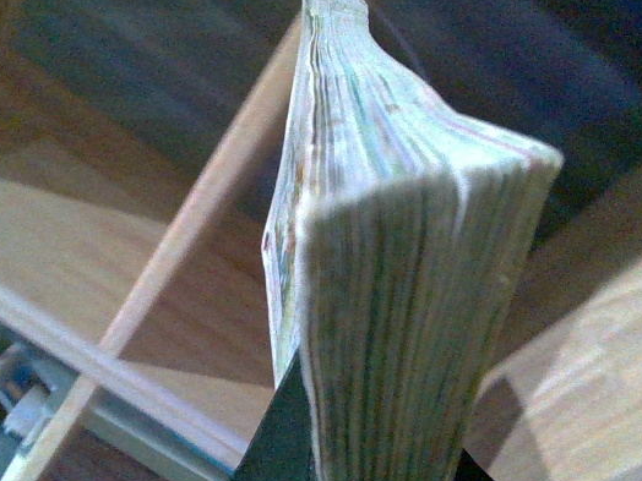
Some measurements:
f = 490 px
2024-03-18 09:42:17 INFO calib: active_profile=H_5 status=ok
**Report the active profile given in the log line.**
The active profile is H_5.

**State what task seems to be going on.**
Holding or moving a book-like item

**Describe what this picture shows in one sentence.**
A thick item with layered, page-like edges, possibly a book or magazine, is held close to the camera by a dark gripper, with blurred wooden surfaces and a pale bar behind it.

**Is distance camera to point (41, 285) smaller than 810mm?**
Yep

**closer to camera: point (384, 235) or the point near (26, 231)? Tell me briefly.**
The nearer one is point (384, 235).

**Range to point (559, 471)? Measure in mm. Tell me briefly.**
Its depth is about 391mm.

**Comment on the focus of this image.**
The image is soft and blurry, especially in the background.

